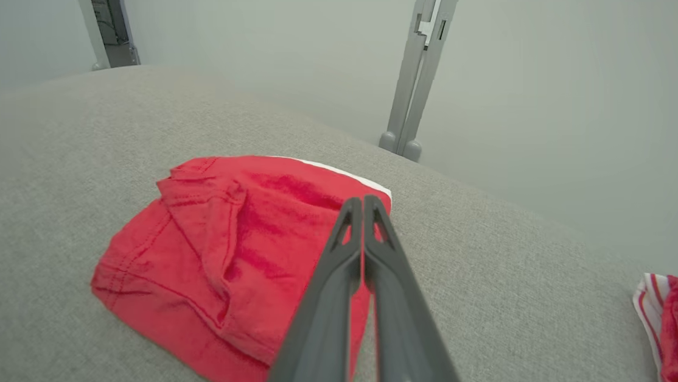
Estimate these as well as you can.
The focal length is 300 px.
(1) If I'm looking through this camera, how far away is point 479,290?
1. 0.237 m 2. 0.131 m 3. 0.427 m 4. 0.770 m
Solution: 1. 0.237 m
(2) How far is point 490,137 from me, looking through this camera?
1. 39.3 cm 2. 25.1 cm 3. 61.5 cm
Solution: 3. 61.5 cm
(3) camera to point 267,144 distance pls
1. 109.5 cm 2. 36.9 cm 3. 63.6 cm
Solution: 2. 36.9 cm
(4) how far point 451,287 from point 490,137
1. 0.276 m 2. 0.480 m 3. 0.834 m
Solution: 2. 0.480 m
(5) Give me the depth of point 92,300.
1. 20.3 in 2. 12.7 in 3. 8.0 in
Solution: 3. 8.0 in
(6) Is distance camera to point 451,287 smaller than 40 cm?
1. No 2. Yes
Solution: 2. Yes
